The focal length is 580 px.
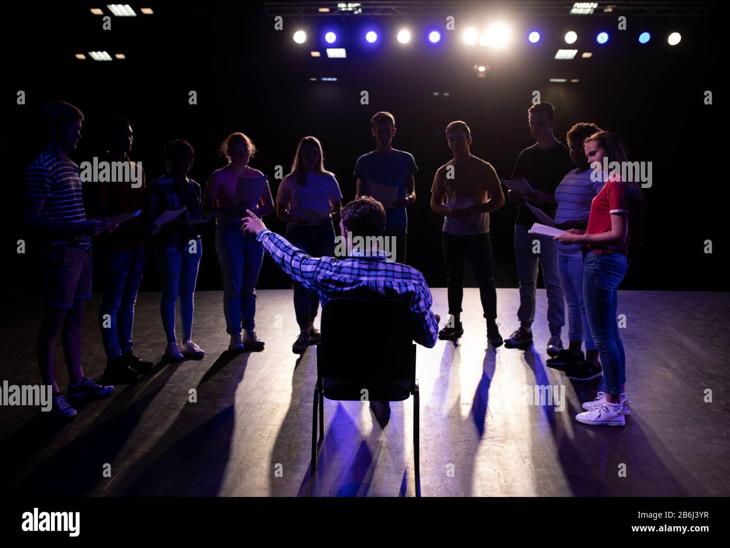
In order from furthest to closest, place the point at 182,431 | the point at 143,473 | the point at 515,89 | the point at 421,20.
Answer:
the point at 515,89, the point at 421,20, the point at 182,431, the point at 143,473

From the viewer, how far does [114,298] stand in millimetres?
3602

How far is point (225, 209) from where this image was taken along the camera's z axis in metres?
3.97

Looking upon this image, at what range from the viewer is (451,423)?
301 centimetres

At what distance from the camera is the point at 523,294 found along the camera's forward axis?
14.1 feet

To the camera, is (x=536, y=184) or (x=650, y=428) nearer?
(x=650, y=428)

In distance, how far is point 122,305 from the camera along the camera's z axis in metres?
3.71

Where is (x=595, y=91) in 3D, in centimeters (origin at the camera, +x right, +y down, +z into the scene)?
(337, -267, 855)

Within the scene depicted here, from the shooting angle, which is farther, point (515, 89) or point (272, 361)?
point (515, 89)

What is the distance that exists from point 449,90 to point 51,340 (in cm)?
670

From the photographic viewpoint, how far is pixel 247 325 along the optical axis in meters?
4.27

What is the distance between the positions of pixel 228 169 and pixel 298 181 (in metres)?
0.50

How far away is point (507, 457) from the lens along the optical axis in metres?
2.62

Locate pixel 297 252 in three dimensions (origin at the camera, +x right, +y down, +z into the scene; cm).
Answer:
(-29, -9, 249)

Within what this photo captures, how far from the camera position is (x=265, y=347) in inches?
172

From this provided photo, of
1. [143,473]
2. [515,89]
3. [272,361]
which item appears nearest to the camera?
[143,473]

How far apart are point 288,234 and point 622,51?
186 inches

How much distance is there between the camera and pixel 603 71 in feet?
25.6

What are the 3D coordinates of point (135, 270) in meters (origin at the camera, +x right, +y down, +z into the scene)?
(-1.45, -0.02, 3.67)

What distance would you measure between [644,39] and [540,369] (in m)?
4.61

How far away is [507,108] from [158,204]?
6446mm
